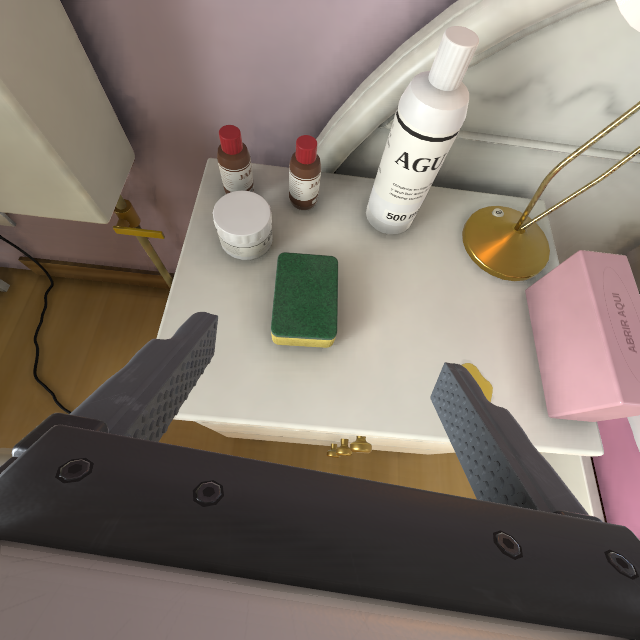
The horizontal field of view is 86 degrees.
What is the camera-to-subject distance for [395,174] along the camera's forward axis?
34.2 cm

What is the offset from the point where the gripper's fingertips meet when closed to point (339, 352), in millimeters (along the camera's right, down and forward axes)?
(16, 17, 206)

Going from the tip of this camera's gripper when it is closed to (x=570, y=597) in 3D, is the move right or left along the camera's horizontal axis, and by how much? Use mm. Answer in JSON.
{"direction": "right", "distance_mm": 34}

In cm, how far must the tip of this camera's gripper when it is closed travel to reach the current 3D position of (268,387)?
19.9

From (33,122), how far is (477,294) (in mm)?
483

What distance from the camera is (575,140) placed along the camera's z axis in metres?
0.409

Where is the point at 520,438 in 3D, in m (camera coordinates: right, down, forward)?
(0.064, 0.038, 0.109)

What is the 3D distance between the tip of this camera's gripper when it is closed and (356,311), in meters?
0.231

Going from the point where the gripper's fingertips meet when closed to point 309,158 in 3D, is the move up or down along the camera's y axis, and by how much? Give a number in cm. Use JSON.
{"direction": "up", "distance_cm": 18.8}

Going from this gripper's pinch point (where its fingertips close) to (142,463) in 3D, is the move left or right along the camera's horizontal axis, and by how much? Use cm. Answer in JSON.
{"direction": "left", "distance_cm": 3.3}

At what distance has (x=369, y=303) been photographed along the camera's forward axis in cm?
38.4

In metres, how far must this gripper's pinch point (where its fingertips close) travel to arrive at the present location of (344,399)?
0.198

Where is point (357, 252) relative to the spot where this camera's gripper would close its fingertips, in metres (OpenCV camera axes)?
(0.041, -0.098, 0.257)

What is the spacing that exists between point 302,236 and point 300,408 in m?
0.203

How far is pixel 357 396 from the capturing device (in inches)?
13.43

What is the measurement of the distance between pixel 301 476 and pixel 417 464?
2.718 ft

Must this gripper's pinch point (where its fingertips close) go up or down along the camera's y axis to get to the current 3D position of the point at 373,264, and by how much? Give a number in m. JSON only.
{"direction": "up", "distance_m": 0.083}

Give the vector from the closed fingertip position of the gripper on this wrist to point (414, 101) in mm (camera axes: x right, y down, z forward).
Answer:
(75, -199, 132)

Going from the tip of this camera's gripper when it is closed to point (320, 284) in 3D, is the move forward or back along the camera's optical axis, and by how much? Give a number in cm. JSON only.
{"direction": "forward", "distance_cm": 19.9}

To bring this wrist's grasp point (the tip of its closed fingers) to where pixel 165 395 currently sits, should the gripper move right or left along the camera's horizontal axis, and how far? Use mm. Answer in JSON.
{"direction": "left", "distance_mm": 49}
